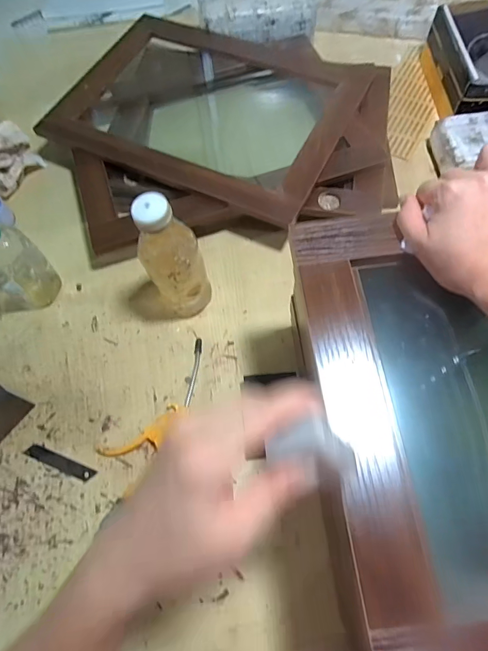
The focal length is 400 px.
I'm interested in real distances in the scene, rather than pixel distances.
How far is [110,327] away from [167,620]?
370 mm

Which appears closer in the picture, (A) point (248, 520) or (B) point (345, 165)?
(A) point (248, 520)

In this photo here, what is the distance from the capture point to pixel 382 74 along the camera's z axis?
70.1 centimetres

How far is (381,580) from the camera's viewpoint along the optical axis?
0.242m

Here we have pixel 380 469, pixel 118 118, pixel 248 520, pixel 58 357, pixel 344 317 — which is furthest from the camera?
pixel 118 118

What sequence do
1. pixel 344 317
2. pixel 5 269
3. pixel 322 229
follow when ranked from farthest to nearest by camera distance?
1. pixel 5 269
2. pixel 322 229
3. pixel 344 317

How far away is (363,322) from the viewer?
315 millimetres

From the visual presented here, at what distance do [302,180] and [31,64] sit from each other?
27.67 inches

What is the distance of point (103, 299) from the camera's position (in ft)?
1.967

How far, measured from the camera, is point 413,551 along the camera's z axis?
0.251m

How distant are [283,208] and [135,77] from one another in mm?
428

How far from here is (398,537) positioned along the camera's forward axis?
25.1cm

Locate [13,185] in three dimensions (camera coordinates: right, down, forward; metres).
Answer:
(-0.403, -0.245, 0.692)

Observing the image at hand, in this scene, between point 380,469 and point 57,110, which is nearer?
point 380,469

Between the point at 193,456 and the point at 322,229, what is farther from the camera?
the point at 322,229

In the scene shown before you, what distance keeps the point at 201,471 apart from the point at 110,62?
2.635 ft

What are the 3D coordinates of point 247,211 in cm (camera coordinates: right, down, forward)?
(0.6, -16.7, 57.8)

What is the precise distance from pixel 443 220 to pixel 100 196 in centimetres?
48.9

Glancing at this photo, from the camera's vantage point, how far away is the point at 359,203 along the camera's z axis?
0.608m

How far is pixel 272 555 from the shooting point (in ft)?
1.465

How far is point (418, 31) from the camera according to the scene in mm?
798

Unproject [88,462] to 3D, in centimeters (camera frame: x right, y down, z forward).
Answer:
(-19.7, 17.3, 50.2)

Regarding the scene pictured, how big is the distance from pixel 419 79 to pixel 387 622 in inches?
34.81
